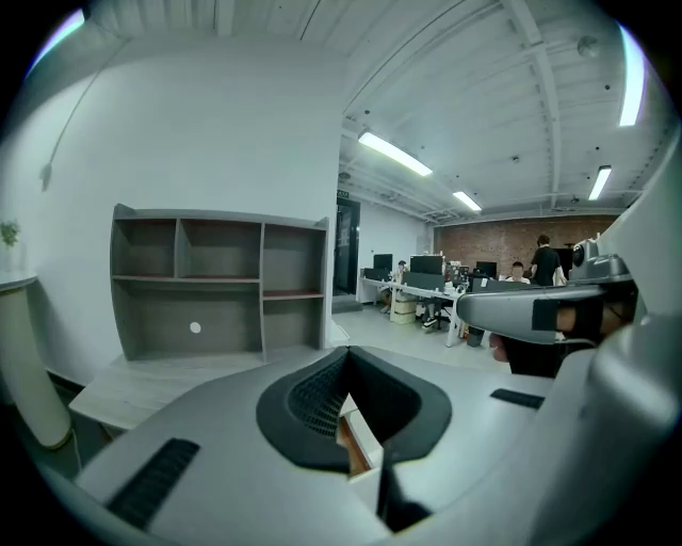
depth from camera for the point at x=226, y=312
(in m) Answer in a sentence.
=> The z-distance from the camera to the point at x=226, y=312 is 0.587 meters.
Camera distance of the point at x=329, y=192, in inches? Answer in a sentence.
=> Relative to the camera, the point at x=329, y=192 sits at a depth of 30.3 inches.
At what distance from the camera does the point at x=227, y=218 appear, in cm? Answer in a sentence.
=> Measured from the camera, the point at x=227, y=218 is 46.8 centimeters away.
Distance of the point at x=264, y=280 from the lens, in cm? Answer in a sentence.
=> From the lens, the point at x=264, y=280 is about 65.5 centimeters away.
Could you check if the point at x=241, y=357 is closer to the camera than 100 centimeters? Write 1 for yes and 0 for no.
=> 1
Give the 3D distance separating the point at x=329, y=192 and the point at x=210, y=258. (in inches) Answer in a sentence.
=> Taking depth into account, the point at x=329, y=192 and the point at x=210, y=258 are 24.6 inches apart.
